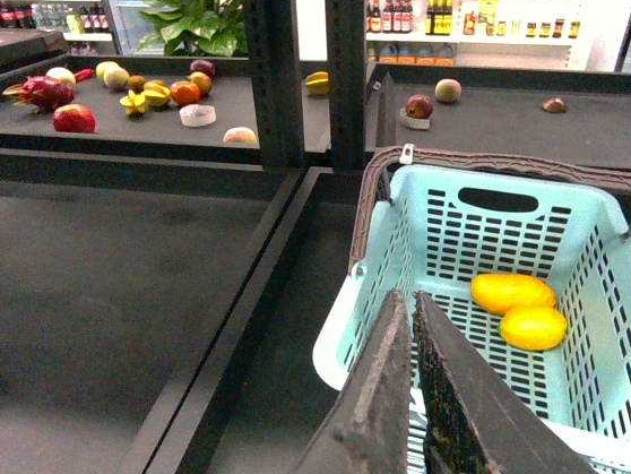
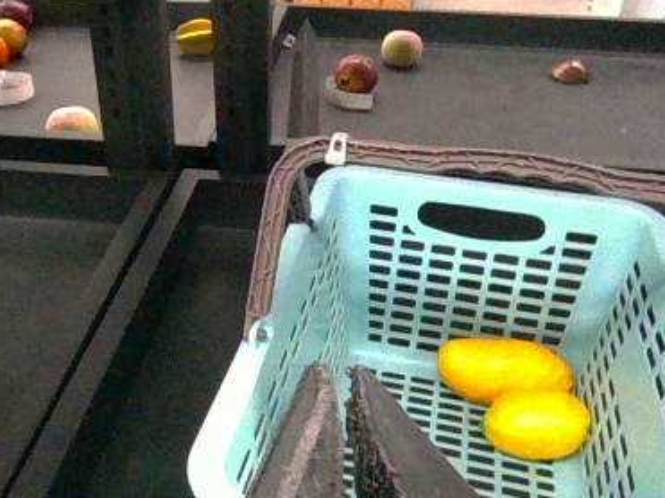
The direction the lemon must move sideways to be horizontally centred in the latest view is left.
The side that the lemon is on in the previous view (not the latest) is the right.
